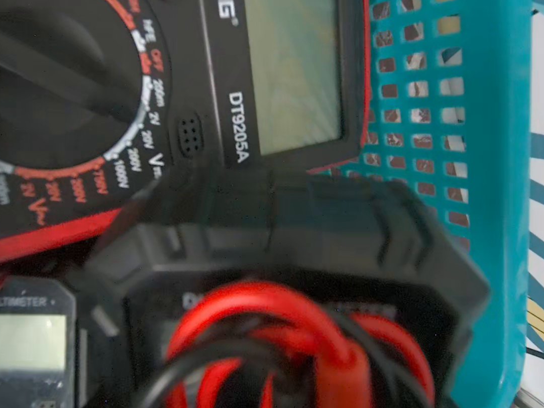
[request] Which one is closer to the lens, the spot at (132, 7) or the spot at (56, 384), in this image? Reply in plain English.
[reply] Looks like the spot at (132, 7).
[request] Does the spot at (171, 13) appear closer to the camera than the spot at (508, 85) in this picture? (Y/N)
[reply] Y
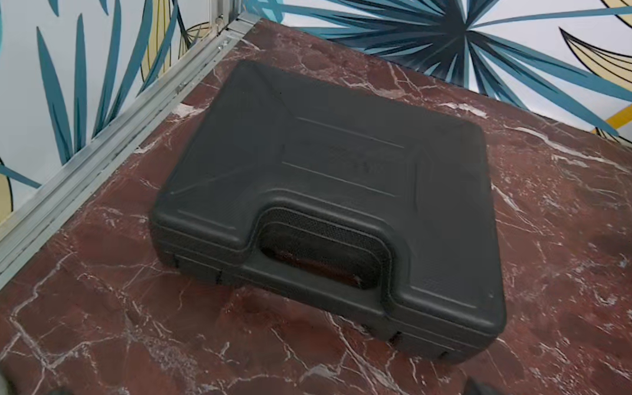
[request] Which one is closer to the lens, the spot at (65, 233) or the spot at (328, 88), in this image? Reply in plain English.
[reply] Looks like the spot at (65, 233).
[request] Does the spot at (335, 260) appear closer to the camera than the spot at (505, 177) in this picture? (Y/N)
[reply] Y
